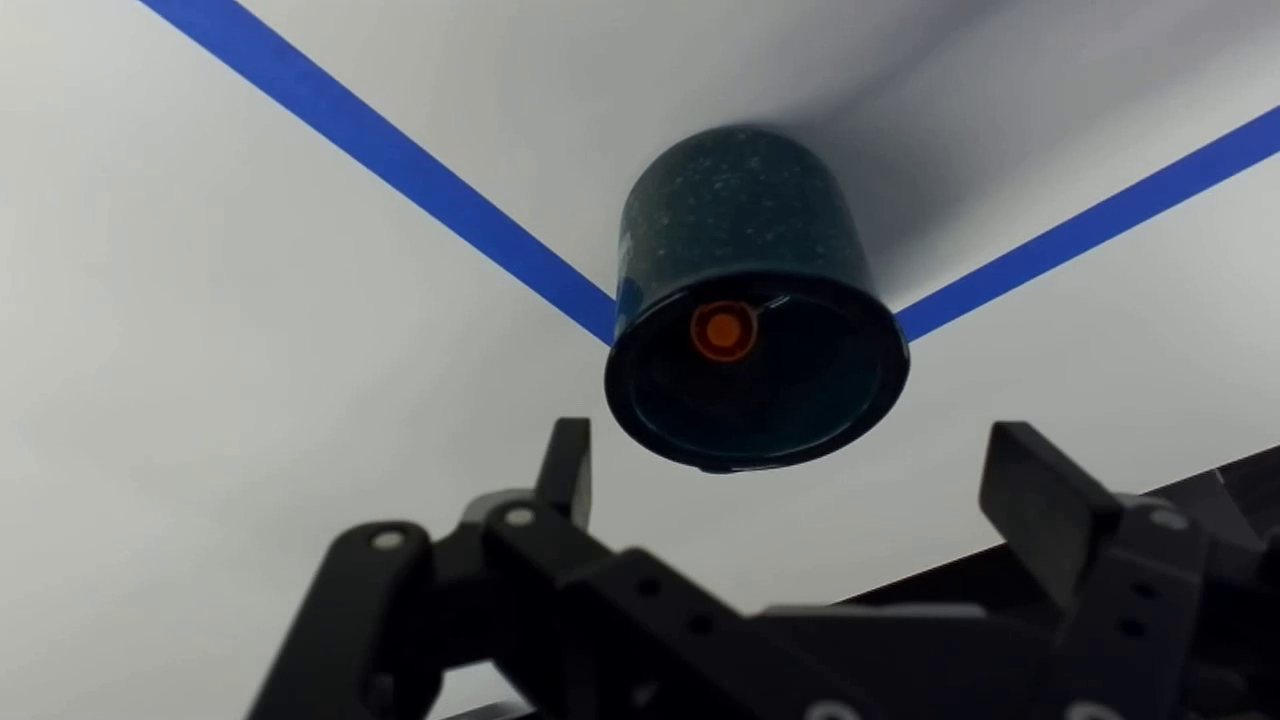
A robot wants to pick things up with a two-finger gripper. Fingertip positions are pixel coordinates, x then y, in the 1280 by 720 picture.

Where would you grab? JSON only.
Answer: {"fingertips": [[581, 377], [730, 338]]}

